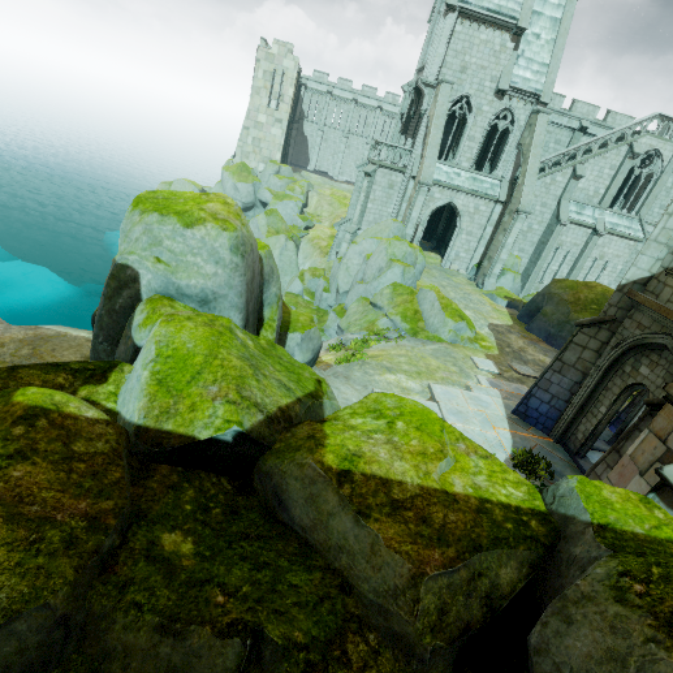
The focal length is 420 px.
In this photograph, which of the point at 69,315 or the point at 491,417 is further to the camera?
the point at 69,315

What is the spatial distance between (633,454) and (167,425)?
838cm

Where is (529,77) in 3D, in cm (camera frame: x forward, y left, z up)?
(3023, -1288, 1732)

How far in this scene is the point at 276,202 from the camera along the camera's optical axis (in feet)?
164

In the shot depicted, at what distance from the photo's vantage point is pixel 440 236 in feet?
135

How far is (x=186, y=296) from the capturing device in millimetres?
7318

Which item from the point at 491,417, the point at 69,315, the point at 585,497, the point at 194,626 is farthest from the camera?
the point at 69,315

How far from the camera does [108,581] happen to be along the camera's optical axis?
9.20 ft

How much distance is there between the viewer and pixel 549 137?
1370 inches

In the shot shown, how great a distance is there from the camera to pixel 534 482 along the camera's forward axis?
435 inches

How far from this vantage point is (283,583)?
3.19 metres

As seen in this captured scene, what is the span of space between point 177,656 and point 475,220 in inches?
1367

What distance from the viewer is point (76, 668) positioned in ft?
8.44

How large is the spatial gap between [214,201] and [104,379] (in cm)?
424

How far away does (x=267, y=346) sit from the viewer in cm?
603

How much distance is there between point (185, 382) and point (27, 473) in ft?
5.28

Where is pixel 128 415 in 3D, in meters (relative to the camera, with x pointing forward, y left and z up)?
(4.21, 2.19, -0.84)

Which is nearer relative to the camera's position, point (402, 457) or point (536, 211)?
point (402, 457)

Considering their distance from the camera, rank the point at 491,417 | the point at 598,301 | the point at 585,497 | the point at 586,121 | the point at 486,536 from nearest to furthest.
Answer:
the point at 486,536 < the point at 585,497 < the point at 491,417 < the point at 598,301 < the point at 586,121

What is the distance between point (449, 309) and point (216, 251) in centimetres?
1521

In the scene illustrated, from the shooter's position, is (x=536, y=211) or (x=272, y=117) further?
(x=272, y=117)

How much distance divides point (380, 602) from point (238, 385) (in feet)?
8.10

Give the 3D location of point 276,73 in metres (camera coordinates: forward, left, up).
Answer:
(49.59, 7.00, 29.84)
